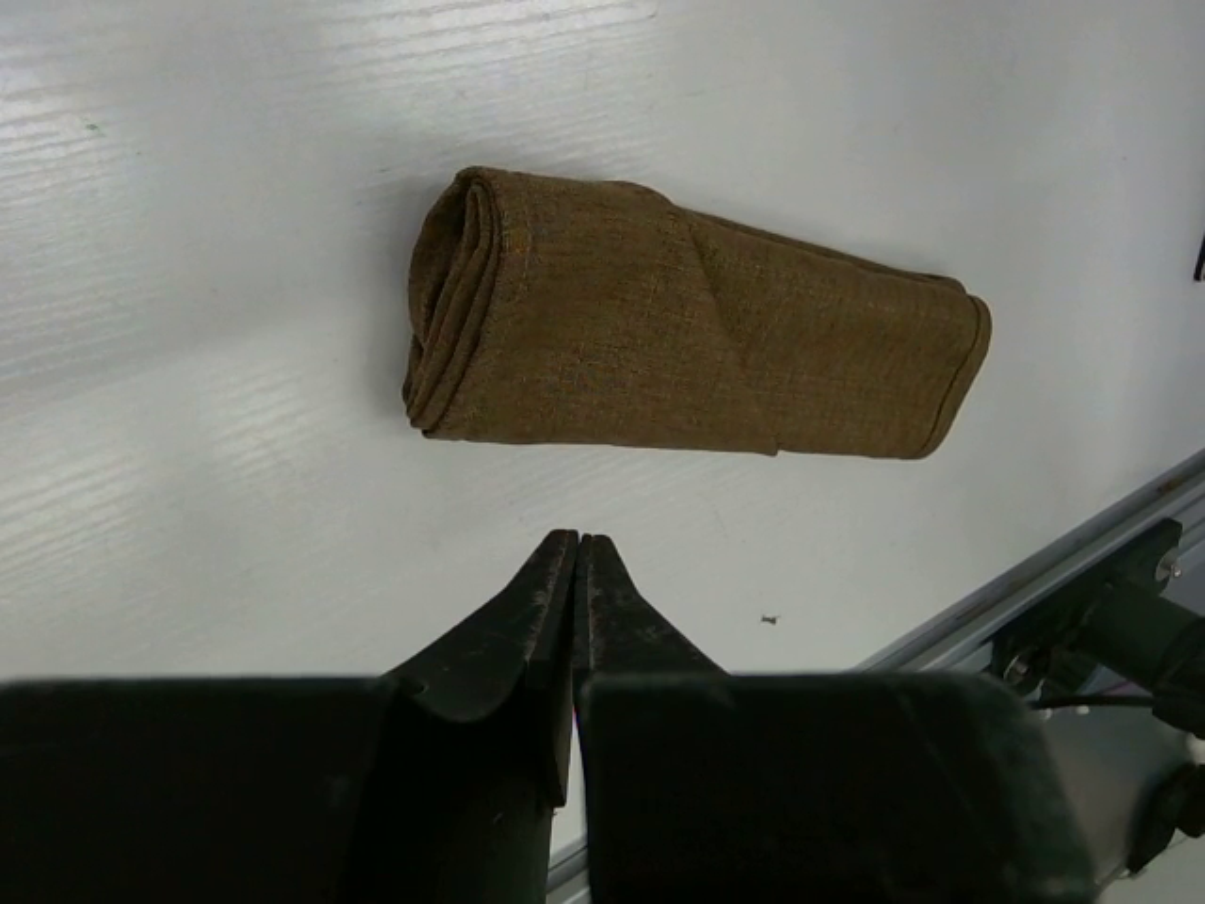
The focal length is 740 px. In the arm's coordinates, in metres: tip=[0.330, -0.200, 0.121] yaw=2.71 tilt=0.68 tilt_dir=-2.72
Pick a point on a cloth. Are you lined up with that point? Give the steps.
Cloth: at (588, 311)
Going straight down, the gripper lands at: (452, 421)
Error right in the image ≈ 0.048 m
Error up in the image ≈ 0.027 m
Image right, in the arm's axes = (cos(yaw), sin(yaw)) = (cos(2.71), sin(2.71)) = (-0.908, 0.418)
Image up, in the arm's axes = (-sin(yaw), cos(yaw)) = (-0.418, -0.908)
Move = error right × image right + error up × image up = 0.048 × (-0.908, 0.418) + 0.027 × (-0.418, -0.908) = (-0.055, -0.004) m
Goal = tip + move = (0.330, -0.200) + (-0.055, -0.004) = (0.275, -0.204) m
Distance to move = √((-0.055)² + (-0.004)²) = 0.055 m
Lined up (within 0.02 m)? 0.055 ≥ 0.02, so no
